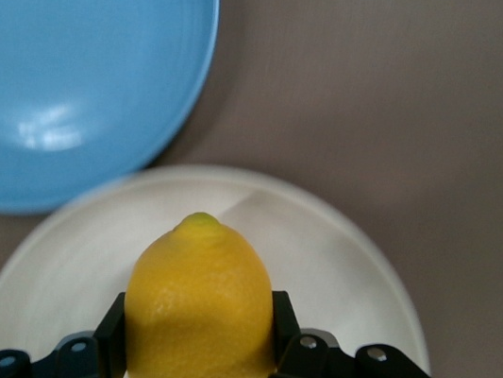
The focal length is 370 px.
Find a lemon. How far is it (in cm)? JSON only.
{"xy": [198, 309], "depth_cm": 11.8}
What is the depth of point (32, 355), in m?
0.18
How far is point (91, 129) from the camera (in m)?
0.19
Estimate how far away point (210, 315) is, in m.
0.12
